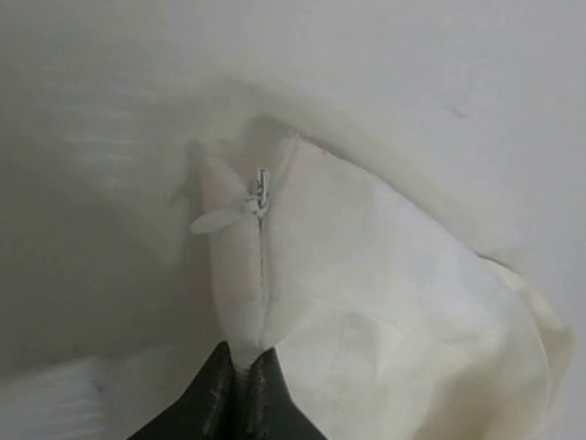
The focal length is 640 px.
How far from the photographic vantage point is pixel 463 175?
0.197 metres

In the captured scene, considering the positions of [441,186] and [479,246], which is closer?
[441,186]

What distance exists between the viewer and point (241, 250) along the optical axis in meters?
0.146

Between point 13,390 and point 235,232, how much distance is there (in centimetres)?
5.8

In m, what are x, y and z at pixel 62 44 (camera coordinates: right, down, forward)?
(-0.039, -0.030, 0.110)

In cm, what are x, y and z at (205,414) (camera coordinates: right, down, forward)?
(-1.4, 3.0, 9.7)

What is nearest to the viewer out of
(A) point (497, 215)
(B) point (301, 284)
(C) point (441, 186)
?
(B) point (301, 284)

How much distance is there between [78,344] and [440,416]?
13.6cm

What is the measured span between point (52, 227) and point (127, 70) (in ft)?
0.107

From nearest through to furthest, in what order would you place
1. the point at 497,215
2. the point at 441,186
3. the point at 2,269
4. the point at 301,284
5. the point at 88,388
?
the point at 2,269, the point at 88,388, the point at 301,284, the point at 441,186, the point at 497,215

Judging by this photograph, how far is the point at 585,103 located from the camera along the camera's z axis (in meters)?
0.226

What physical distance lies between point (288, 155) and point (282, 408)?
65mm

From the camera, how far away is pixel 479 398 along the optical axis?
0.754ft

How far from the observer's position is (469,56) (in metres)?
0.178

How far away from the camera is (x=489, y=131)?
197 millimetres

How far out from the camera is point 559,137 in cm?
22.4

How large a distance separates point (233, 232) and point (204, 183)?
13mm

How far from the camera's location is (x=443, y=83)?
176mm

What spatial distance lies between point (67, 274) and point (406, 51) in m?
0.097

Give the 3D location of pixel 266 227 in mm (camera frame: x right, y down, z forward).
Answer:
(-6, 2, 148)

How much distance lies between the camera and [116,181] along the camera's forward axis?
0.126 meters

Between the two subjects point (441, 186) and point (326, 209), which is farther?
point (441, 186)

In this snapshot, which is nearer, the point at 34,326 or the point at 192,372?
the point at 34,326
